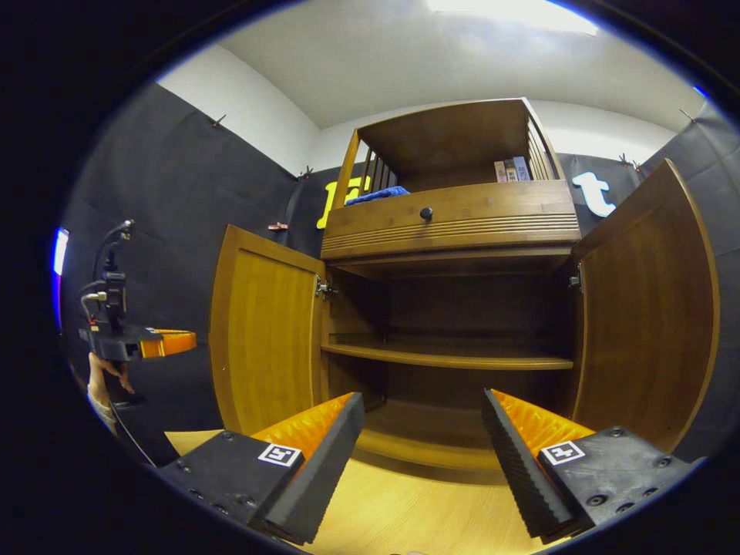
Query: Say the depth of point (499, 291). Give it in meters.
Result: around 0.698 m
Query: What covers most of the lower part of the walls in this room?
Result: Black sheeting
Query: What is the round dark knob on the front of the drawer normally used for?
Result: It is used to pull the drawer open.
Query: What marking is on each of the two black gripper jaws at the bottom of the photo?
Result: Each has a small square black-and-white coded tag.
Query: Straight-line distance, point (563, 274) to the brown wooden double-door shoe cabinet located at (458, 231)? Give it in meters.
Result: around 0.246 m
